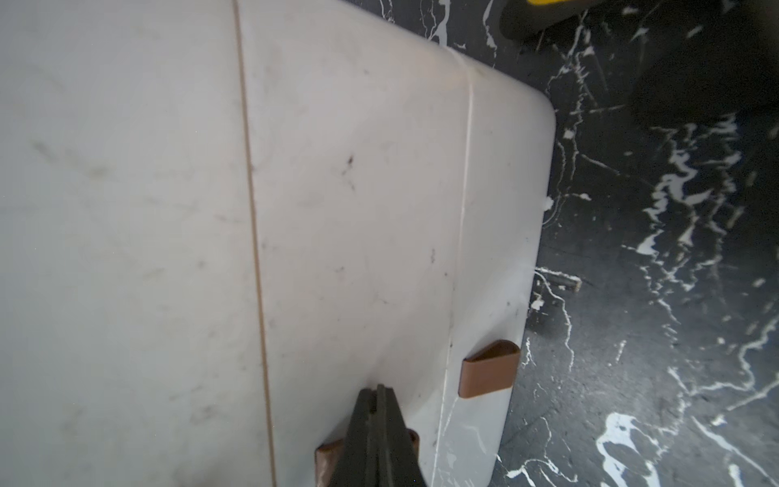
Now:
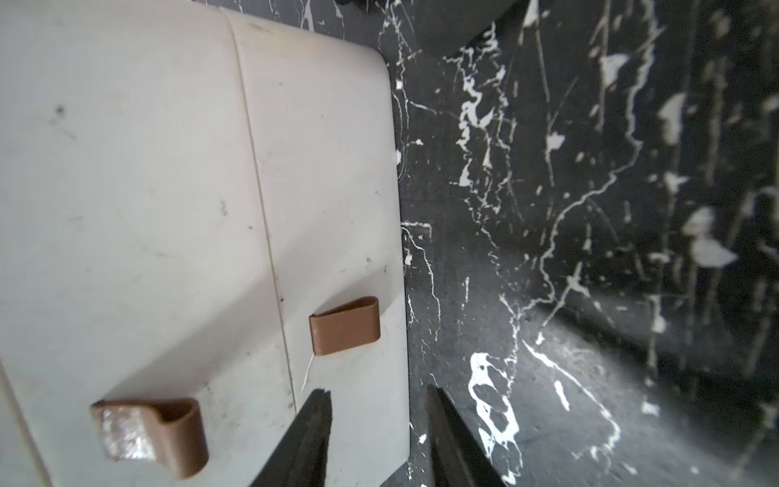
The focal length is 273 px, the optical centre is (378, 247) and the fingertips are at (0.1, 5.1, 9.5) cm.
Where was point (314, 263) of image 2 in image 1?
[476, 309]
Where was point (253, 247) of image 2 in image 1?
[444, 294]
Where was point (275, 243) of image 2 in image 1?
[457, 290]
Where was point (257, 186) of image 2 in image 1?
[457, 234]
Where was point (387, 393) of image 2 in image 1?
[489, 428]
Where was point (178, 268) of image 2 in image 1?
[392, 314]
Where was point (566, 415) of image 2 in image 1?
out of view
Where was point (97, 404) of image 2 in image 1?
[319, 448]
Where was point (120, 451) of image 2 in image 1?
out of view
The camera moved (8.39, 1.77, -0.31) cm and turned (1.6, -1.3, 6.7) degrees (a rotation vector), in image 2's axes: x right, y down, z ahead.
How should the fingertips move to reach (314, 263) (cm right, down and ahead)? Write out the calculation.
Match in image 1: (476, 309)
Lens distortion: small
Corrected for the turn = (476, 309) rotated by (-1.6, 1.3, -6.7) degrees = (491, 305)
Disparity in x = 491 - 314 = 177 px
Pixels from centre = 491 - 378 = 113 px
Depth = (focal length * move right - pixels from centre * move ahead) / disparity = (273 * 8.39 - 113 * (-0.31)) / 177 = (2290.47 - (-35.03)) / 177 = 2325.5 / 177 = 13.1 cm
Right of the camera = (x - centre x) * depth / focal length = (314 - 378) * 13.1 / 273 = -3.1 cm
Down from the camera = (y - centre y) * depth / focal length = (263 - 247) * 13.1 / 273 = 0.8 cm
Offset = (right, down, depth) - fingertips = (-3.1, 0.8, 13.1) - (0.1, 5.1, 9.5) = (-3.2, -4.3, 3.6) cm
Between the fingers? no
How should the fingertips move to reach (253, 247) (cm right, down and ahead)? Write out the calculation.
Match in image 1: (444, 294)
Lens distortion: small
Corrected for the turn = (444, 294) rotated by (-1.6, 1.3, -6.7) degrees = (456, 294)
Disparity in x = 456 - 253 = 203 px
Pixels from centre = 456 - 378 = 78 px
Depth = (focal length * move right - pixels from centre * move ahead) / disparity = (273 * 8.39 - 78 * (-0.31)) / 203 = (2290.47 - (-24.18)) / 203 = 2314.65 / 203 = 11.4 cm
Right of the camera = (x - centre x) * depth / focal length = (253 - 378) * 11.4 / 273 = -5.2 cm
Down from the camera = (y - centre y) * depth / focal length = (247 - 247) * 11.4 / 273 = 0.0 cm
Offset = (right, down, depth) - fingertips = (-5.2, 0.0, 11.4) - (0.1, 5.1, 9.5) = (-5.3, -5.1, 1.9) cm
Between the fingers? no
